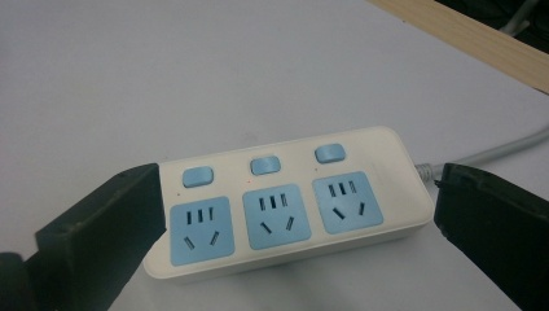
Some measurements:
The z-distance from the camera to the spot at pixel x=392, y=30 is 0.291 metres.
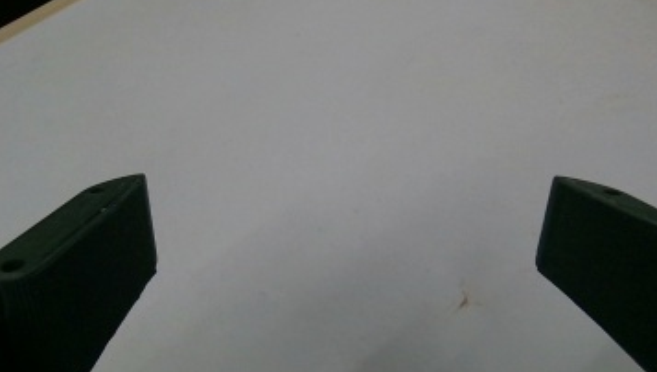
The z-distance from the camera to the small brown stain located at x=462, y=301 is 0.145 metres.
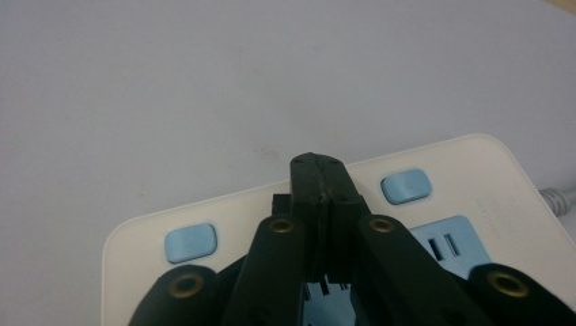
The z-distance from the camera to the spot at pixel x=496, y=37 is 0.191 metres.
